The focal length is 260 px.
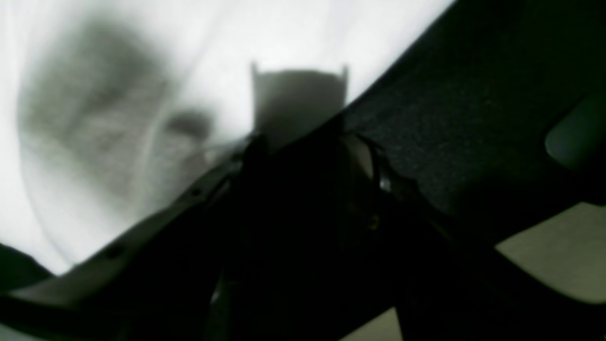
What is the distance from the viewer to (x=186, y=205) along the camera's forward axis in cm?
7.5

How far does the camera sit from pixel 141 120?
10.9 cm

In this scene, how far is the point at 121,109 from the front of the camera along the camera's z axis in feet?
0.358

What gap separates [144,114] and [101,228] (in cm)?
6.4

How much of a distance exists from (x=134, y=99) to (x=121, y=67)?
13mm

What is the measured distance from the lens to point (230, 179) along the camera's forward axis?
0.287 feet

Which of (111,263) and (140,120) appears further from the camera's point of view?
(140,120)

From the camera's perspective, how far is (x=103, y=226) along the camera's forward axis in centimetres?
12.5

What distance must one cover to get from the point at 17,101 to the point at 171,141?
0.078m

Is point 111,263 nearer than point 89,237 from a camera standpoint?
Yes

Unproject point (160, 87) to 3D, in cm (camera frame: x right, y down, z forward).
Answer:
(-6.0, -3.5, 10.4)

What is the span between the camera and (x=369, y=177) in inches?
3.30

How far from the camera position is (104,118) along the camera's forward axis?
0.111 m

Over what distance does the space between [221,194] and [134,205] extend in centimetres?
6.6

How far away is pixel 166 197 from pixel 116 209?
28 millimetres

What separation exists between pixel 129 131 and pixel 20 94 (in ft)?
0.181

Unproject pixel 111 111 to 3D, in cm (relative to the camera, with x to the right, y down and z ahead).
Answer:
(-8.4, -2.7, 11.0)

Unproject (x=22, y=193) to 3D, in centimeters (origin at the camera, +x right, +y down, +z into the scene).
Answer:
(-14.8, 1.1, 13.1)

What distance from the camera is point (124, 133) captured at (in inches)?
4.41

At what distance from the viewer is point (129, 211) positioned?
122 mm
